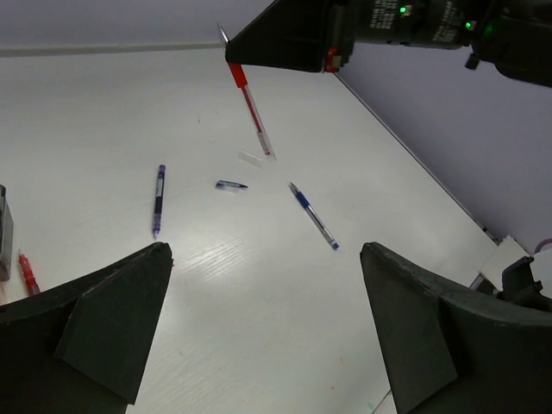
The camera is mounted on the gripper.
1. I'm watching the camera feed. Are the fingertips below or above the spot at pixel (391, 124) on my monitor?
Below
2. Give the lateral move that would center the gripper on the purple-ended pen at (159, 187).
Left by 15.7 cm
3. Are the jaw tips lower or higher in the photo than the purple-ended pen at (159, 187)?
Lower
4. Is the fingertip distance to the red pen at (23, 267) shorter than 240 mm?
No
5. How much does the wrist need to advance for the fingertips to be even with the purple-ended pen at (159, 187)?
23.8 cm
